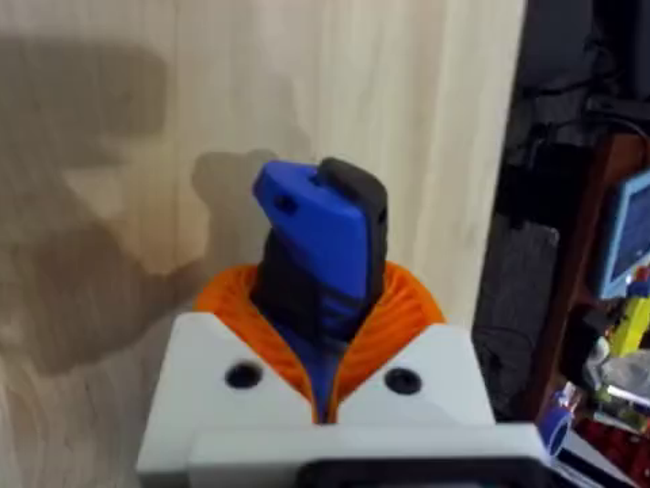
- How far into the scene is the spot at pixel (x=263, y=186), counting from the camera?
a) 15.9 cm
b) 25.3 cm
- a)
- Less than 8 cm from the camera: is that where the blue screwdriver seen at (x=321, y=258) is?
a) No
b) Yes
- a)
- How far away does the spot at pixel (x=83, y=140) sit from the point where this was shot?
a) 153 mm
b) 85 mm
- a)
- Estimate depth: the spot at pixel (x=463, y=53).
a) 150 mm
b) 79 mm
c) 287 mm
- c)
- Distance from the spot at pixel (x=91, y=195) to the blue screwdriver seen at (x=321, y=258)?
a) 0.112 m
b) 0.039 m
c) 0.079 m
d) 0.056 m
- c)
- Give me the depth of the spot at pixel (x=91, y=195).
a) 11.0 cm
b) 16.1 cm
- b)
